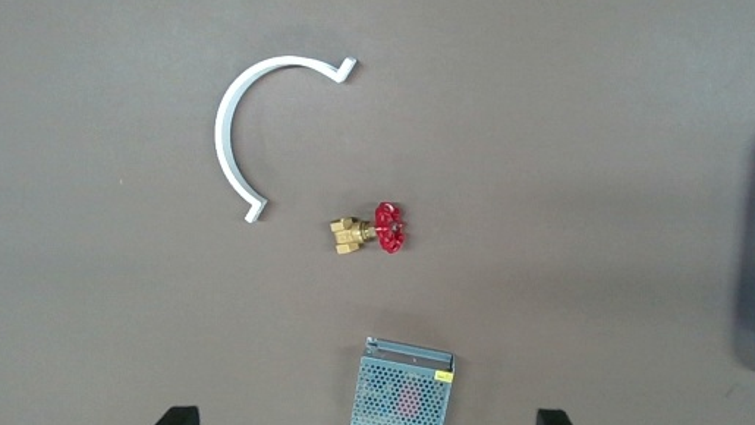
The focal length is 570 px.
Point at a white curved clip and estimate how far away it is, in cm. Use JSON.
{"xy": [238, 88], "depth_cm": 57.4}
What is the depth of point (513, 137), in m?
0.583
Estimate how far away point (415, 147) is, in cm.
59.2
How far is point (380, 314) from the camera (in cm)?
62.9
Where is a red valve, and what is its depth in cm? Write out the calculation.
Position in the image: (390, 226)
Endpoints: (389, 202), (389, 252)
Span in the image = 252 − 202 = 50 px
True span ≈ 5.0 cm
Depth = focal length × true span ÷ span in the image = 570 × 5.0 ÷ 50 = 57.0 cm
